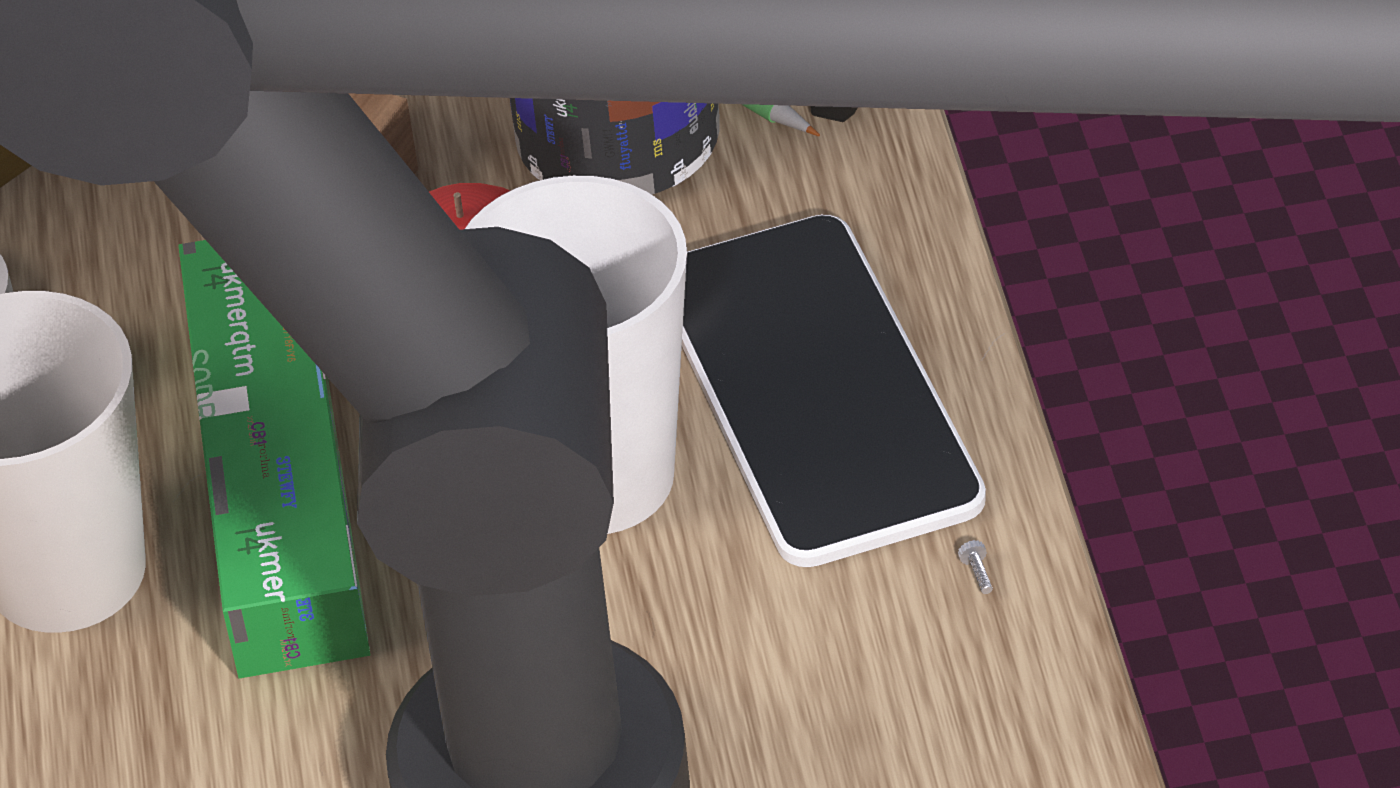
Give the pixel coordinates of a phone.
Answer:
(822, 394)

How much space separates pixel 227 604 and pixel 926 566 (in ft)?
0.786

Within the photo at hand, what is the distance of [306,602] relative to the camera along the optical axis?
1.334 meters

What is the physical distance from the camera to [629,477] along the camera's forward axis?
136.9cm

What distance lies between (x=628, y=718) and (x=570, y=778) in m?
0.036

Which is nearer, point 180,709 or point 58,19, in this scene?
point 58,19

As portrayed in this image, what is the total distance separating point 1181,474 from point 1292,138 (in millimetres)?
314

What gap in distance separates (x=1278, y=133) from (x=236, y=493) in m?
1.453

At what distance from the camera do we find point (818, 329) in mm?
1440

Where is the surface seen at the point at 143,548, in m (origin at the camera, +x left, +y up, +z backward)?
(0.194, -0.054, -1.385)

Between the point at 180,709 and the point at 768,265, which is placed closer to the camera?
the point at 180,709

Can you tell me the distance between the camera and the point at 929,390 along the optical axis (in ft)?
4.647

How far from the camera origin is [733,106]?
153.6 cm

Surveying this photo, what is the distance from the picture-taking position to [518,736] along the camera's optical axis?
4.077ft

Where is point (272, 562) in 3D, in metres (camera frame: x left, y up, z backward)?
(0.144, -0.057, -1.342)

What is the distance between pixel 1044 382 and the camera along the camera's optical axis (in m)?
2.551

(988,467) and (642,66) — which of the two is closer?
(642,66)

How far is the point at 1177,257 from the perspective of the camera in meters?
2.619
